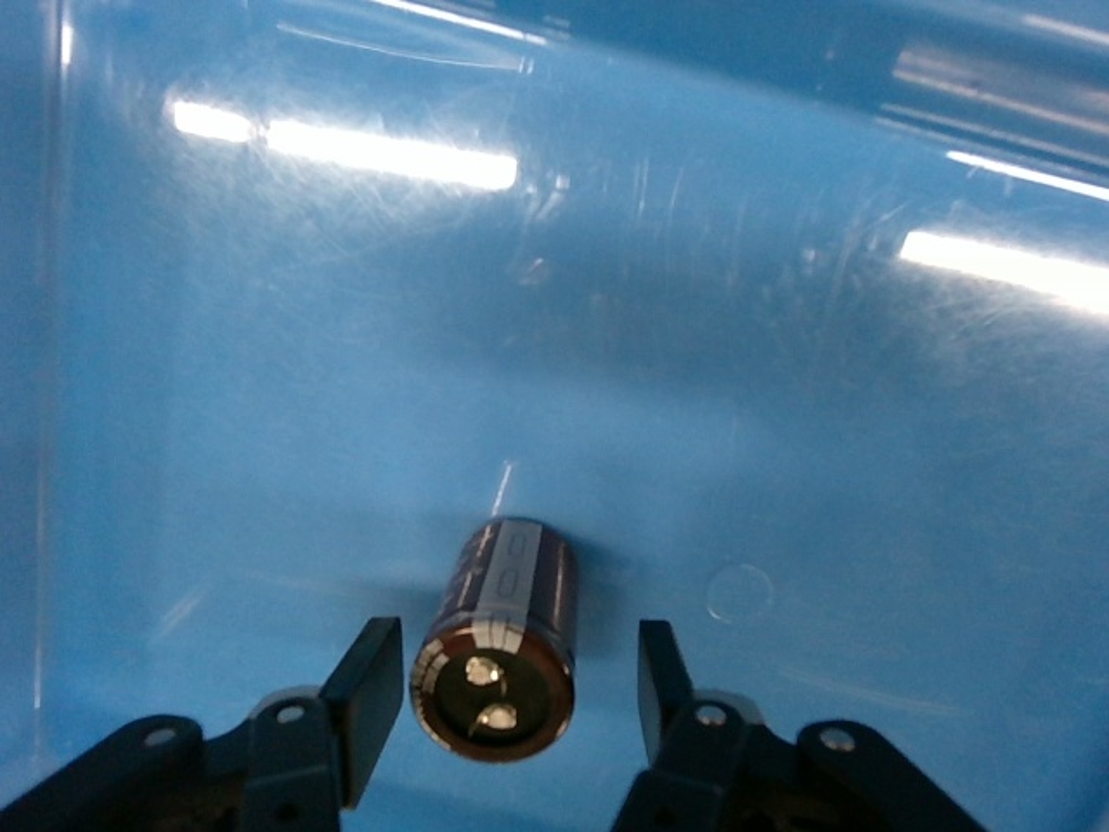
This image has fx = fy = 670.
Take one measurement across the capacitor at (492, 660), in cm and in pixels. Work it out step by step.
Actual size ≈ 5.3 cm
Endpoints: (489, 762), (498, 517)
Size in the image = √((498 - 489)² + (762 - 517)²) = 245 px
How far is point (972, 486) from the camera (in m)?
0.15
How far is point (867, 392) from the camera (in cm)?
15.0
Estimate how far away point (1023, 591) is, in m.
0.16
